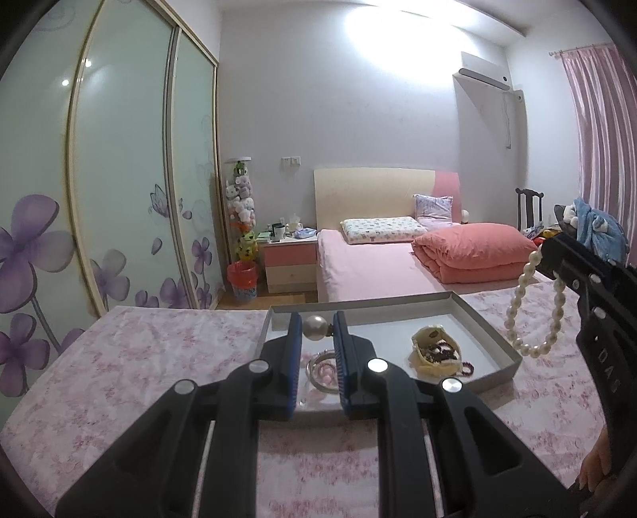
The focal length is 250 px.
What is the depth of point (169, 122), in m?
1.113
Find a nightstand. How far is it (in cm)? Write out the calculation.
Position in the image: (288, 259)
Edges: (288, 237), (291, 291)
Size in the image = √((291 - 288)² + (291 - 237)²) = 54 px
True size ≈ 46.0 cm
Depth = focal length × true size / size in the image = 250 × 46.0 / 54 = 213.0 cm
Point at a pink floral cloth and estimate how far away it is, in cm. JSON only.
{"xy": [122, 364], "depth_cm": 26.4}
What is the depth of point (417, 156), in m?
2.071
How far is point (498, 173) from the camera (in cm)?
212.7
